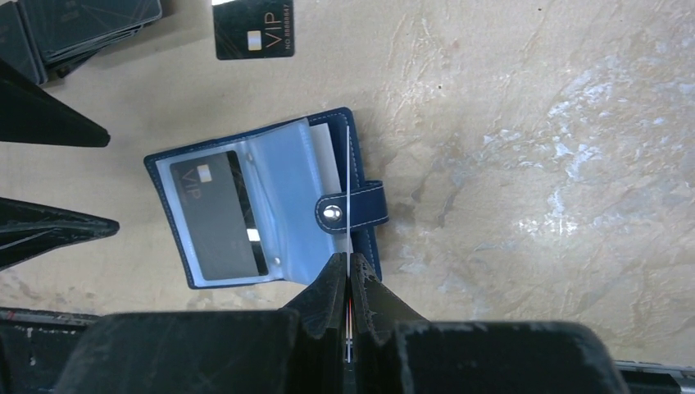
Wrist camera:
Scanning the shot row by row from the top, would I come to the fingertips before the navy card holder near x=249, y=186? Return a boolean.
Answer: false
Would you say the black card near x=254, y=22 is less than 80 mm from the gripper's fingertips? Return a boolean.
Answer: false
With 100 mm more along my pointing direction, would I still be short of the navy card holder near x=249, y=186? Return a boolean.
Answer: false
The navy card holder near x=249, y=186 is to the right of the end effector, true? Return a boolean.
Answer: false
